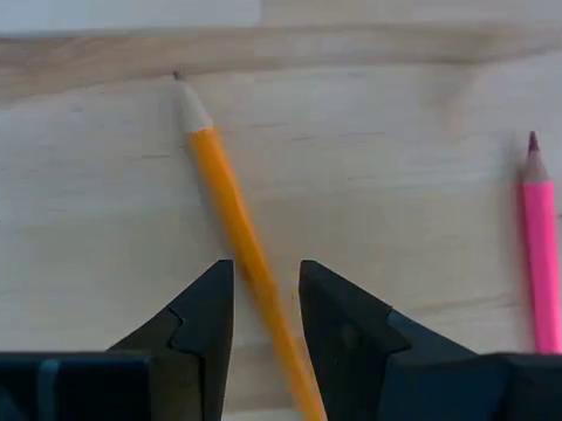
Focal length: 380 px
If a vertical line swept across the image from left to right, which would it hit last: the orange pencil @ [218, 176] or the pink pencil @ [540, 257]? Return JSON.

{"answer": "the pink pencil"}

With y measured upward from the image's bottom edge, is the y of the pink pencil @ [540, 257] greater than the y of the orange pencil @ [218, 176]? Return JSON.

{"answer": "no"}

